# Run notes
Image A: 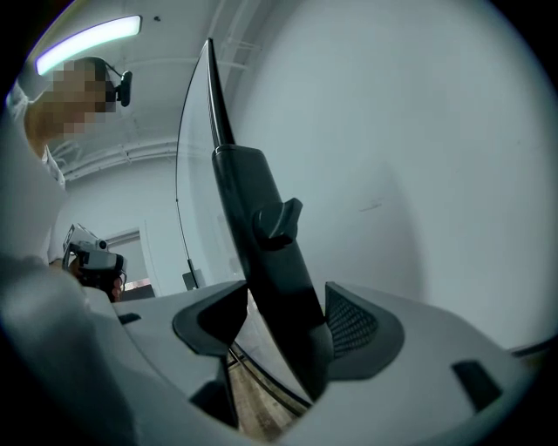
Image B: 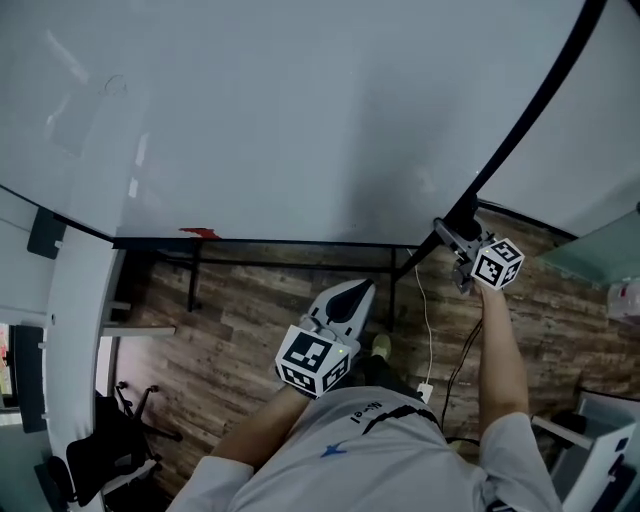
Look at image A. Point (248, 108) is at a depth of 121.1cm.
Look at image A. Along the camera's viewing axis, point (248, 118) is 123.4cm out.
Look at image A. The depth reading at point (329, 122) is 54.8cm.
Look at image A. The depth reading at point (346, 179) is 53.8cm.
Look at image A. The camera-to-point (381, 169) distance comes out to 42.5cm.
